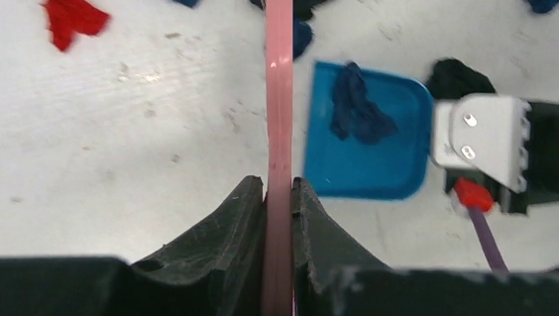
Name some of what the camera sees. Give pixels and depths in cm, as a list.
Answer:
- red scrap [67, 6]: 35.3 cm

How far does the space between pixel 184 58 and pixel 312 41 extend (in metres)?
0.119

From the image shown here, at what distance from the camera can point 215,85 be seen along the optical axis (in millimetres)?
392

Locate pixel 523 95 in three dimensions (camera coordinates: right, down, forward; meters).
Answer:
(0.265, -0.067, 0.451)

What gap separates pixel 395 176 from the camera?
1.347 feet

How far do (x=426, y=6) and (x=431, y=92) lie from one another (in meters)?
0.088

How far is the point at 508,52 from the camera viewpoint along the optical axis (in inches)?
17.40

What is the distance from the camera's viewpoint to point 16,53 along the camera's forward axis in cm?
35.9

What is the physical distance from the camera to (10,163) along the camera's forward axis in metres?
0.370

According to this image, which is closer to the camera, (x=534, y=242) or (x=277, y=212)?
(x=277, y=212)

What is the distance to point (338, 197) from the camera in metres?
0.426

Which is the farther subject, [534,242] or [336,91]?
[534,242]

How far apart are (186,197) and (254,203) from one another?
300mm

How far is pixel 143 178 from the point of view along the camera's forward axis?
391 millimetres

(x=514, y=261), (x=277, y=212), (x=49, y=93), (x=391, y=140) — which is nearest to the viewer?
(x=277, y=212)

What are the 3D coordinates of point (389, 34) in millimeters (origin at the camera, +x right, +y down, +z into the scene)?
(109, -123, 416)

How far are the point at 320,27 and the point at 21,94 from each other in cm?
27.0

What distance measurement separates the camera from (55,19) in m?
0.353
